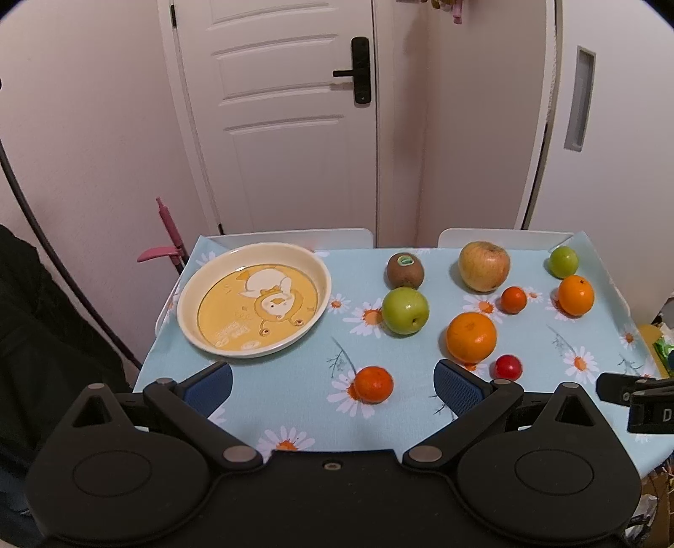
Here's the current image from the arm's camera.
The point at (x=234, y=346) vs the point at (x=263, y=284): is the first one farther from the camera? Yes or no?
no
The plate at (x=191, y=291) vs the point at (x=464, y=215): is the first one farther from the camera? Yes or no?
no
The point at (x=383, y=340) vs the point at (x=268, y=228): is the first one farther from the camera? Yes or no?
no
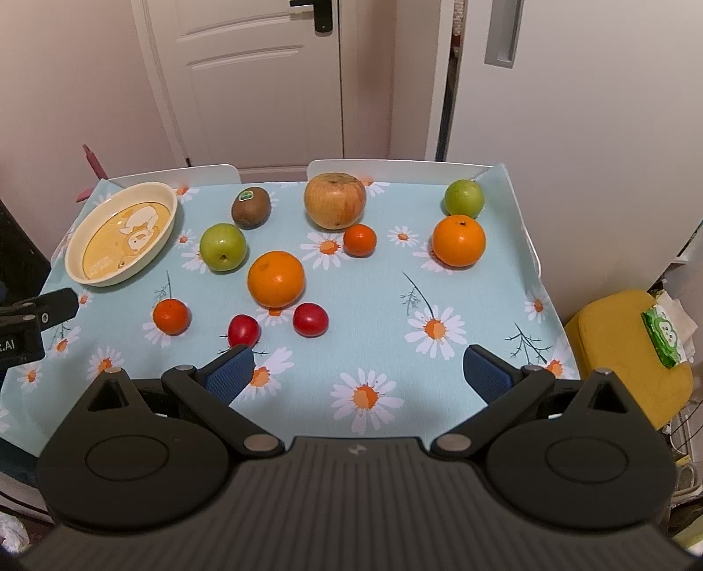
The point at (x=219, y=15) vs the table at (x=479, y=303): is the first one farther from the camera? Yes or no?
yes
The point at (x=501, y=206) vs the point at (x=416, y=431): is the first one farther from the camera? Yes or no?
yes
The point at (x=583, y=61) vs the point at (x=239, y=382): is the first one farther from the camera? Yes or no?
yes
